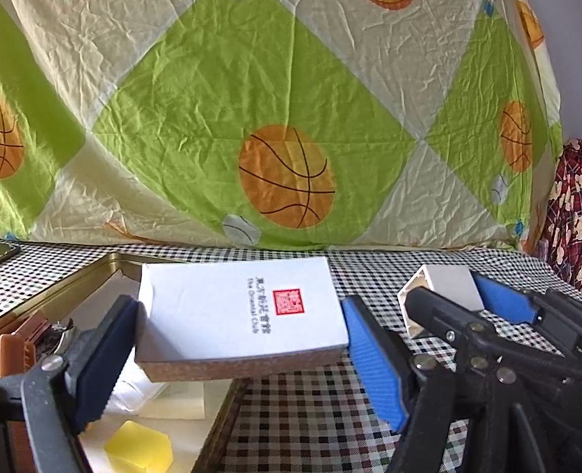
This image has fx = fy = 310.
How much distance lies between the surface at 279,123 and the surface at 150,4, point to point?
Roughly 27.7 cm
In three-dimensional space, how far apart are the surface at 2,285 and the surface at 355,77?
Roughly 60.3 cm
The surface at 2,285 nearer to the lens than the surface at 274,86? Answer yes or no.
Yes
